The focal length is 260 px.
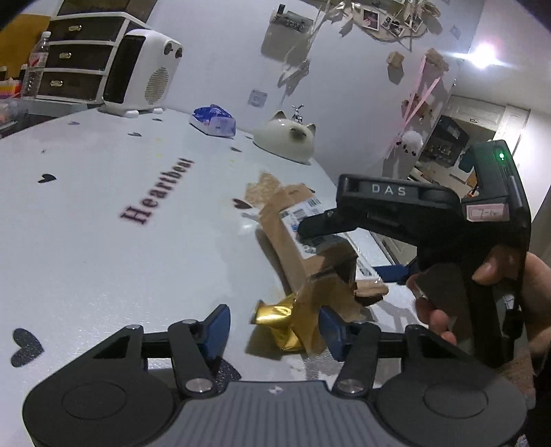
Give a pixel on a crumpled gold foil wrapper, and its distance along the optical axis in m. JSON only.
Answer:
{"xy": [281, 321], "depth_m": 0.158}

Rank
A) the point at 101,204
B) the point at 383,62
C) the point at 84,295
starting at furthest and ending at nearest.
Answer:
the point at 383,62, the point at 101,204, the point at 84,295

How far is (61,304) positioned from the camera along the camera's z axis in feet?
0.388

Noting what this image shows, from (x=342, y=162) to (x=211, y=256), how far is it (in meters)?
0.828

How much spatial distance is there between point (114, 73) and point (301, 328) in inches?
26.67

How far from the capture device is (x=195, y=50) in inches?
25.23

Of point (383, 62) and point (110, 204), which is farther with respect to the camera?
point (383, 62)

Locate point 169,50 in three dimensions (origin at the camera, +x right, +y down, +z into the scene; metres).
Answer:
(-0.280, -0.532, 0.480)

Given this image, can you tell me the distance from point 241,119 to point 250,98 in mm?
83

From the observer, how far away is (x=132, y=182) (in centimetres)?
27.0

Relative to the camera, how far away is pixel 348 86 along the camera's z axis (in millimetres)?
747

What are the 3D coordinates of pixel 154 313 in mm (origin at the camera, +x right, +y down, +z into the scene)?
(-78, 41, 151)

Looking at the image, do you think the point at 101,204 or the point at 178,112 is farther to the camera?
the point at 178,112

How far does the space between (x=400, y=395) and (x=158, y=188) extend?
0.311 m

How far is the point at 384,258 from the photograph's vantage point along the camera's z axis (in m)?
0.394

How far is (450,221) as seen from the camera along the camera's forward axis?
148 millimetres

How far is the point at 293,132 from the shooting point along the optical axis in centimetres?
65.1

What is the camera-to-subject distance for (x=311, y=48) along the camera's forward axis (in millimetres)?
665
